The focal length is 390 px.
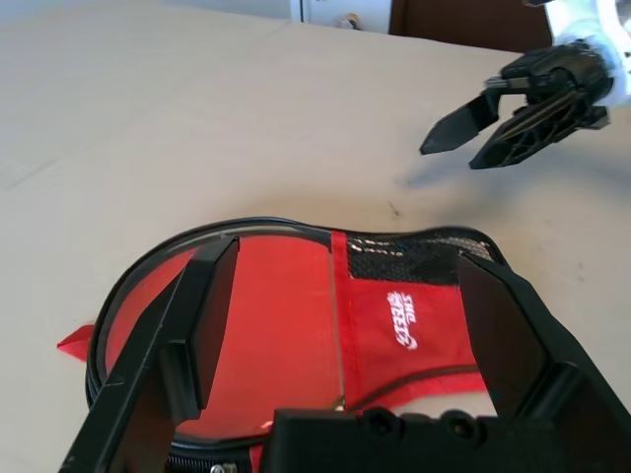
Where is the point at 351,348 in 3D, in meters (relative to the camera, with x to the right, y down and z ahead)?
(0.023, 0.069, 0.248)

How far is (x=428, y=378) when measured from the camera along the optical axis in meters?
0.23

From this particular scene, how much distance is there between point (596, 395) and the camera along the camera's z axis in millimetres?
71

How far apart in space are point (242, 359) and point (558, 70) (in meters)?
0.28

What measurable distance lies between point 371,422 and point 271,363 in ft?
0.63

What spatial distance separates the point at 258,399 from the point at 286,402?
0.02 metres

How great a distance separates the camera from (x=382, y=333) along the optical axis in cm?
25.2

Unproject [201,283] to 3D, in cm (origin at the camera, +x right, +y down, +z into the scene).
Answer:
(-2.8, 1.1, 9.5)

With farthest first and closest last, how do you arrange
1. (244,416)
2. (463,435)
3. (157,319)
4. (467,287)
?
(244,416)
(467,287)
(157,319)
(463,435)

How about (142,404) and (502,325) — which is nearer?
(142,404)

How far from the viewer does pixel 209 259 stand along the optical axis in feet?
0.34

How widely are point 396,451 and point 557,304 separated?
27.7 cm

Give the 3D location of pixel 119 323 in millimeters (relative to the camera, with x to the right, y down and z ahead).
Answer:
(-126, 54, 249)

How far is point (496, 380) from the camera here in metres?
0.10

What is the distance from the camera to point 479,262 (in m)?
0.11

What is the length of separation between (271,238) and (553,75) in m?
0.23

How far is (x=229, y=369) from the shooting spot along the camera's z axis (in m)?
0.24

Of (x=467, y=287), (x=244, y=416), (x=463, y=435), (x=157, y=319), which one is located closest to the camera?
(x=463, y=435)

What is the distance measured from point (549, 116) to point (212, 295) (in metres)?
0.26

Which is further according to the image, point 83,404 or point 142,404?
point 83,404

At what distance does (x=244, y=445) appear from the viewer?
0.20m

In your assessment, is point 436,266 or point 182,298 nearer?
point 182,298

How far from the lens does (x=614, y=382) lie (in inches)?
9.29
